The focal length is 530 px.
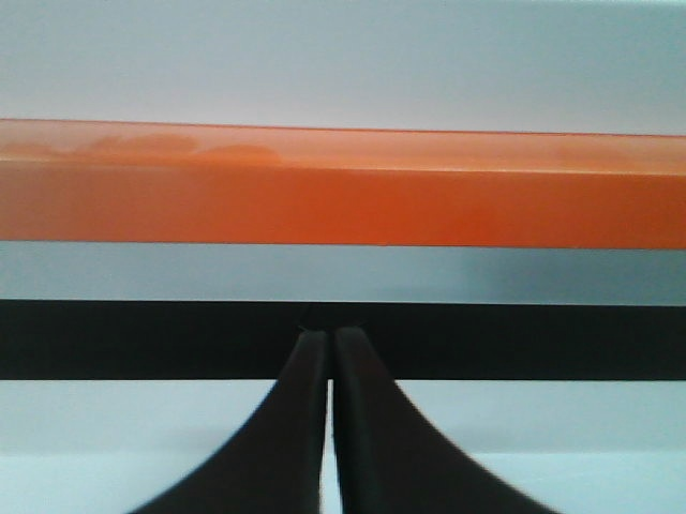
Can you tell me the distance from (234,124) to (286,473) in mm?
101

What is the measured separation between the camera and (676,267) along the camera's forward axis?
7.05 inches

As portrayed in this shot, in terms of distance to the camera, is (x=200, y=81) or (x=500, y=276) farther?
(x=500, y=276)

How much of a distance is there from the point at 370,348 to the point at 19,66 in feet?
0.366

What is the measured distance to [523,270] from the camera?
18.1 centimetres

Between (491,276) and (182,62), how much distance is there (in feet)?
0.393

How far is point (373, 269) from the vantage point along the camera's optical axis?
17.6 cm

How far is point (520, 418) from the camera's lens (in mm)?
193

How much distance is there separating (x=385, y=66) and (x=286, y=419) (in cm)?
9.5

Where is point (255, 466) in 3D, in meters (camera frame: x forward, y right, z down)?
(0.068, -0.009, 0.030)

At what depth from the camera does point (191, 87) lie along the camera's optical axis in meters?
0.139

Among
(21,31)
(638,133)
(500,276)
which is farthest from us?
(500,276)

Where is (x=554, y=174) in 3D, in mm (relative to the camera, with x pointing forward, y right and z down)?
(131, 56, -14)

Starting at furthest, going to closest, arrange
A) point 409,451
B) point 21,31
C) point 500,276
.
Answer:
point 500,276
point 21,31
point 409,451

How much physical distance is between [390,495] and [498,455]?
0.456 feet

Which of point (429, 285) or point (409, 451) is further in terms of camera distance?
point (429, 285)

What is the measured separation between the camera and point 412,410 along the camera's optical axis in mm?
83

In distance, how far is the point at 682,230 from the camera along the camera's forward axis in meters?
0.140

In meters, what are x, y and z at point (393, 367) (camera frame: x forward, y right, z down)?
(0.201, 0.025, 0.051)

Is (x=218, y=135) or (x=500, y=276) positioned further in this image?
(x=500, y=276)

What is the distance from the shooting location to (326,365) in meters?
0.100

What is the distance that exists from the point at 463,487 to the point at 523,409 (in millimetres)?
149

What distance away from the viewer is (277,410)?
0.083m
